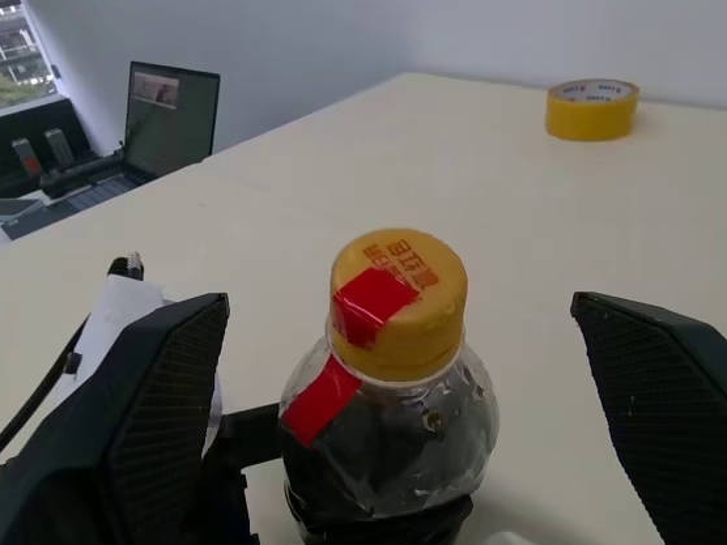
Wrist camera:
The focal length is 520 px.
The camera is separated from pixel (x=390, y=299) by 10 centimeters.
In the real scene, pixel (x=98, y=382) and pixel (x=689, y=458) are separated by 8 centimeters, point to point.
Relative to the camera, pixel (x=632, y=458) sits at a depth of 9 centimeters.
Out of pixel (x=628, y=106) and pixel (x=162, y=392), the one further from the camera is pixel (x=628, y=106).
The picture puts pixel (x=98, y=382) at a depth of 7 centimeters.
